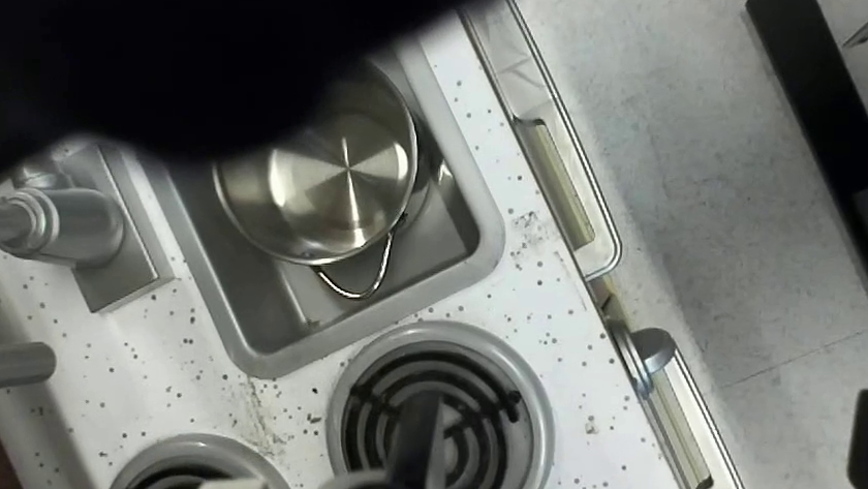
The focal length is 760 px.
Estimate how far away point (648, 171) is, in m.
1.00
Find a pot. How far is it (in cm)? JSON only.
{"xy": [343, 181], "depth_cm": 48.3}
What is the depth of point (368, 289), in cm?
46.5
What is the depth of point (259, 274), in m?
0.49
